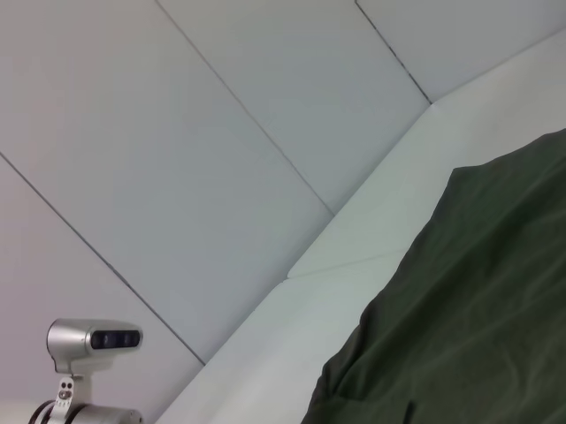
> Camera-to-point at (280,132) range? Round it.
roughly 41 inches
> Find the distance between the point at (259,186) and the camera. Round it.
roughly 40 inches
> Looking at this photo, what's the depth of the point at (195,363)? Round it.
roughly 35 inches
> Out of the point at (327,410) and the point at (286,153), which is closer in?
the point at (327,410)
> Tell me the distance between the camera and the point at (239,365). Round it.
roughly 30 inches
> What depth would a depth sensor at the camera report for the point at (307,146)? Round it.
roughly 42 inches
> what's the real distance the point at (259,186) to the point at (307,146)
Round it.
roughly 6 inches
